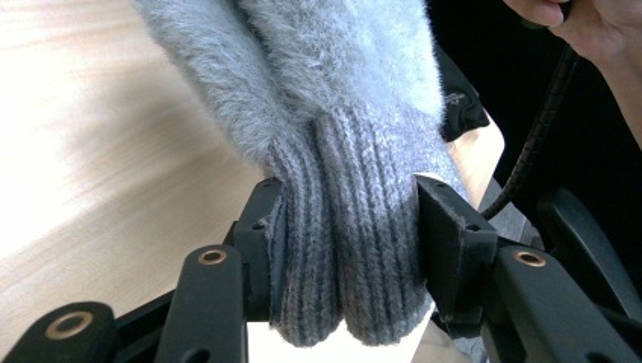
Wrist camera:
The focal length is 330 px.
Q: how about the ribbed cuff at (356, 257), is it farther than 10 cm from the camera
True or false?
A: False.
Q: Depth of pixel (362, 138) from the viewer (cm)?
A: 9.0
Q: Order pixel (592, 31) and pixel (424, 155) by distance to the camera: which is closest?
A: pixel (424, 155)
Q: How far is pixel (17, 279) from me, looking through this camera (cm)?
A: 13.4
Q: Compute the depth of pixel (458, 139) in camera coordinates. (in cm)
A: 37.5
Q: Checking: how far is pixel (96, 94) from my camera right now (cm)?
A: 17.7
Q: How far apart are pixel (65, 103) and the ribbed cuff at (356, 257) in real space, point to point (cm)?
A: 17.2
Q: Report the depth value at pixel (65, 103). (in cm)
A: 16.7
